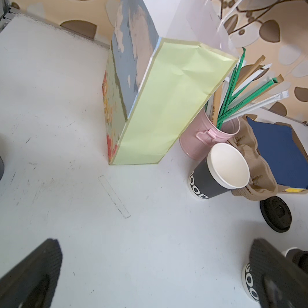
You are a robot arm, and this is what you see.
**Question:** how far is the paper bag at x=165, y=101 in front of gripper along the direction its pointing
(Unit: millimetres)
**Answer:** 197 millimetres

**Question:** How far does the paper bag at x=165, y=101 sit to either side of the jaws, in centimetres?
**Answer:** right: 1.5 centimetres

